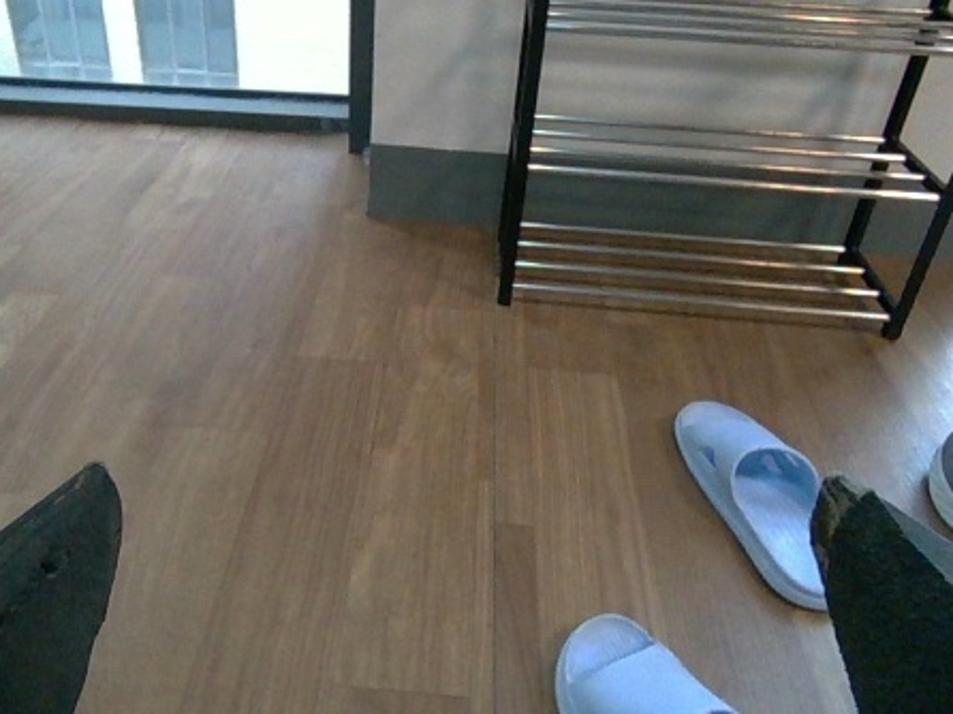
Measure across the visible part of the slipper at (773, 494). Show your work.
Physical size ≈ 9.7 cm
Endpoints: (730, 525), (812, 468)
Size in the image = √((812 − 730)² + (525 − 468)²) = 100 px
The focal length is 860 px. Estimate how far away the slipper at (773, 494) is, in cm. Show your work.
Distance = focal length × physical size ÷ size in the image = 860 × 9.7 ÷ 100 = 83.4 cm
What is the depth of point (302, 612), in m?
0.694
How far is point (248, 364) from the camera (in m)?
0.972
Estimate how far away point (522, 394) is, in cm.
92.8
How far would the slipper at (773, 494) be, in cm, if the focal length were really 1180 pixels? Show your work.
Distance = focal length × physical size ÷ size in the image = 1180 × 9.7 ÷ 100 = 114.5 cm
